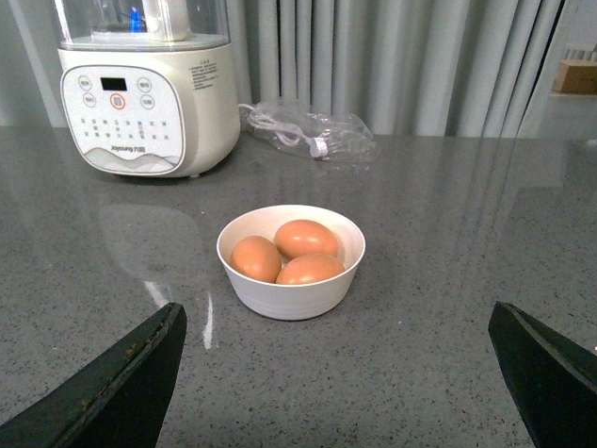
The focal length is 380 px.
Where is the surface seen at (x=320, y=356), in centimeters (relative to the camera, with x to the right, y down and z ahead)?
(1.5, 9.2, 25.9)

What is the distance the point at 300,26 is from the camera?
2.033 ft

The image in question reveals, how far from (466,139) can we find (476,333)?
1.719ft

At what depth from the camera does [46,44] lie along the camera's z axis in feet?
2.233

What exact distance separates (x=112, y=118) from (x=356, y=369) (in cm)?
39.9

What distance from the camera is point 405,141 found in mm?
693

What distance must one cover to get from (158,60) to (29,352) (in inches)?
12.48

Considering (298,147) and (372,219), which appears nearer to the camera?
(372,219)

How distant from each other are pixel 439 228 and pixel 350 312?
0.175 metres

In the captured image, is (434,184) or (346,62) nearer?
(434,184)

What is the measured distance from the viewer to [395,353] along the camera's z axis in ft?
0.854

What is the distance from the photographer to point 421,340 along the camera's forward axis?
0.271m

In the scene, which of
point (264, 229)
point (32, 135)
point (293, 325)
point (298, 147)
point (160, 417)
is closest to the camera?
point (160, 417)

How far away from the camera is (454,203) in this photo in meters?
0.466

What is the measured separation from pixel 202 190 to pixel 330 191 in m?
0.167

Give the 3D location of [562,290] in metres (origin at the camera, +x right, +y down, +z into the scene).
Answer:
(0.228, 0.058, 0.319)

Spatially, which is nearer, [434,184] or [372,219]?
[372,219]

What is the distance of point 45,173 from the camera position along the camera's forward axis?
0.552 meters

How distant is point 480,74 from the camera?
0.660 metres

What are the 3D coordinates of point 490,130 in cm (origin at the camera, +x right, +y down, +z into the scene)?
(36.5, -17.8, 71.0)

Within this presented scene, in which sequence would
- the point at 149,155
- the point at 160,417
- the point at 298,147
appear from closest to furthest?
the point at 160,417
the point at 149,155
the point at 298,147

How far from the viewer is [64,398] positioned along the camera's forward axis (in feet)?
0.209

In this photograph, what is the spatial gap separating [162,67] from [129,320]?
0.283m
